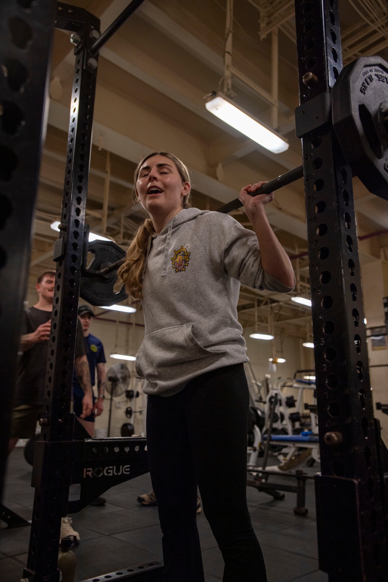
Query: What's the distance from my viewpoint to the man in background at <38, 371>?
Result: About 3.73 meters.
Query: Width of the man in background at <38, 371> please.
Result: About 0.49 meters.
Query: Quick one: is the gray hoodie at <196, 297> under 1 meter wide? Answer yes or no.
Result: Yes.
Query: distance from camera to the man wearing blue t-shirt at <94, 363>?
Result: About 4.91 meters.
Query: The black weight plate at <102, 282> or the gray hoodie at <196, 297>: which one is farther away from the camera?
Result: The black weight plate.
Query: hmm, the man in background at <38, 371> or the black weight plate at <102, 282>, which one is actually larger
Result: The man in background.
